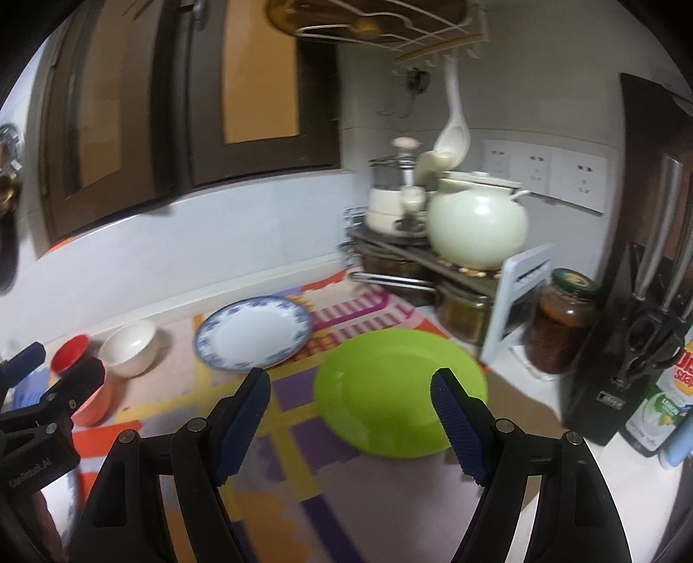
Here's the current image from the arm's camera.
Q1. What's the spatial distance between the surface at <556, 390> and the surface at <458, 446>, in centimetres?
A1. 34.3 centimetres

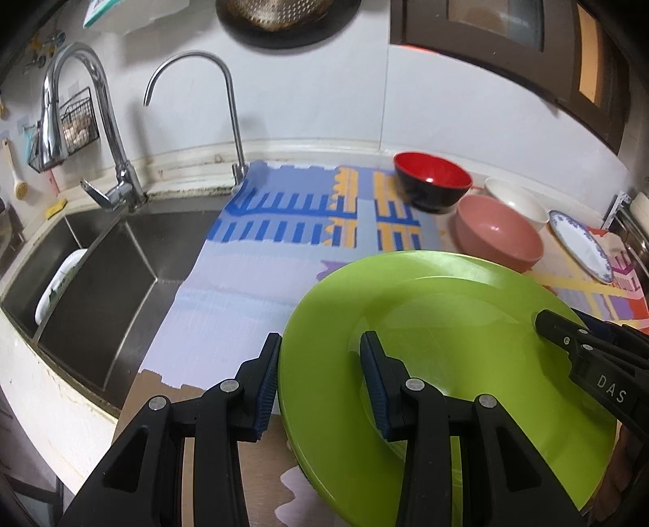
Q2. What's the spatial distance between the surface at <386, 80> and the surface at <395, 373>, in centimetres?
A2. 41.1 centimetres

